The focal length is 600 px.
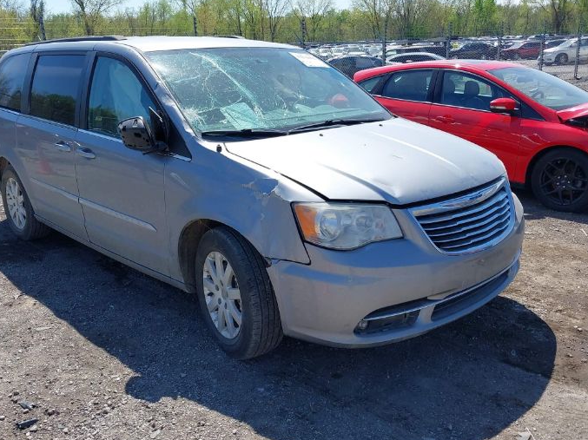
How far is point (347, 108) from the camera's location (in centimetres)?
436

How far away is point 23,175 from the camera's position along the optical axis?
5.37 m

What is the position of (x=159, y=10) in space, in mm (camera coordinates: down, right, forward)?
(-21379, -13749, 60920)

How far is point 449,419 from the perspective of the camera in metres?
2.99

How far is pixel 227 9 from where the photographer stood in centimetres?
5225

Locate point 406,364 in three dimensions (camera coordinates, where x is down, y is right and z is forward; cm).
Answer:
(83, 64, 352)

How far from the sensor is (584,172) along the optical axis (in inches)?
246

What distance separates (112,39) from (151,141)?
1.31m

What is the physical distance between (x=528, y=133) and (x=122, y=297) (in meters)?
4.58

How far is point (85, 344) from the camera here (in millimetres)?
3854

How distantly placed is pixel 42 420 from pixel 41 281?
6.82 ft

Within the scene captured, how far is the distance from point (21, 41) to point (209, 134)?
72.2 ft

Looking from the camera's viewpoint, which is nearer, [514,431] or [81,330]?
[514,431]

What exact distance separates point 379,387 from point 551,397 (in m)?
0.86

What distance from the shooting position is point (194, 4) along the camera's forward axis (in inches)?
2134

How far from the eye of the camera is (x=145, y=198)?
3869 mm

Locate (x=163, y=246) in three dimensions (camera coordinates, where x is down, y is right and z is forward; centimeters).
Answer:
(17, -83, 384)

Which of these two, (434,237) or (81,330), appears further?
(81,330)

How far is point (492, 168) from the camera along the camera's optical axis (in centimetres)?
369

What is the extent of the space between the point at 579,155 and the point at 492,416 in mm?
4142
